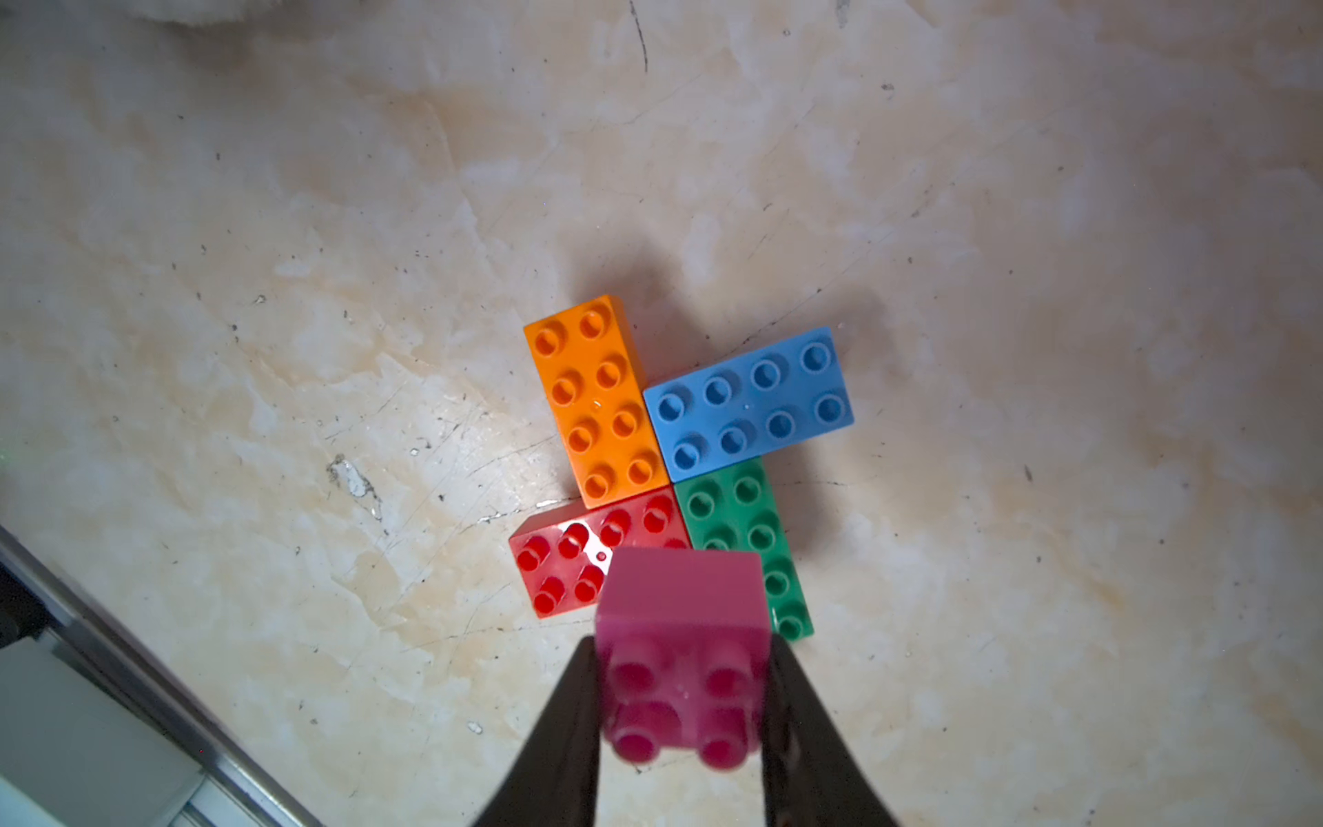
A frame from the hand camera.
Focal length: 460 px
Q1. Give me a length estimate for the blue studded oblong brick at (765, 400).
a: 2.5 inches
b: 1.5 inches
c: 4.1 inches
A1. a

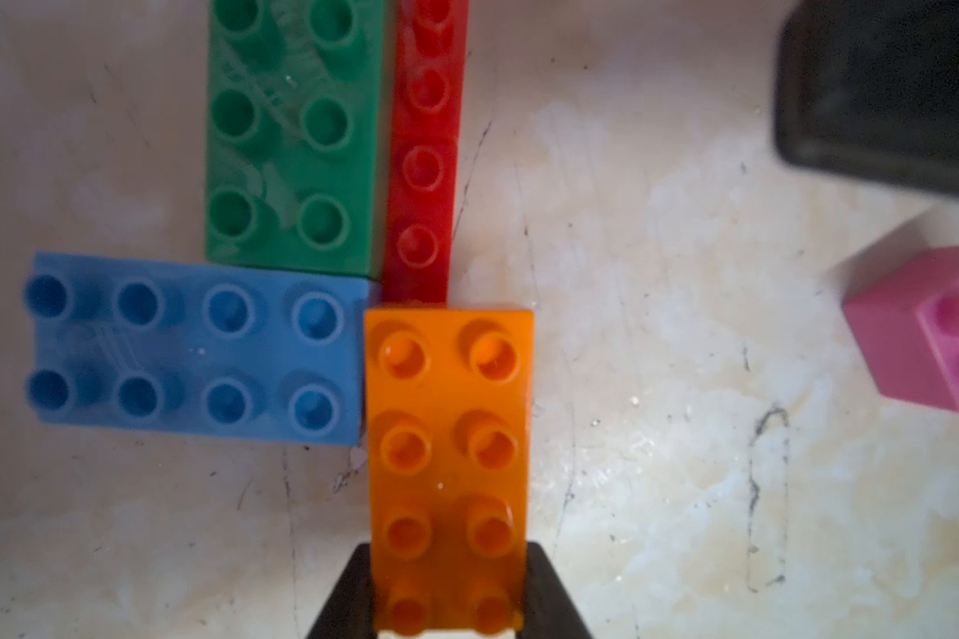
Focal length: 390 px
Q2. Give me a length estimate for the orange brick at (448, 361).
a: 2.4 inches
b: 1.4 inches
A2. a

